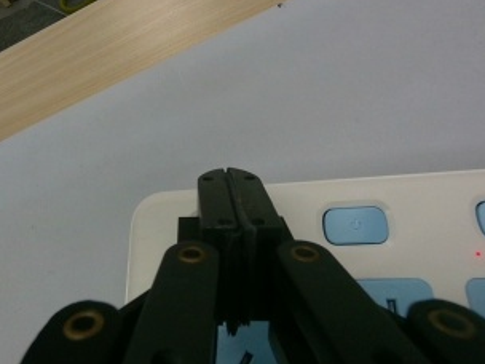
### How much jaw opening does the blue switch at pixel (356, 224) require in m? Answer in JSON.
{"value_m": 0.011}

### Find the distance between the blue switch at pixel (356, 224) and the camera. [m] Answer in JSON.
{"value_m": 0.105}

### longest dimension the blue switch at pixel (356, 224)
[m] Answer in JSON.
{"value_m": 0.018}

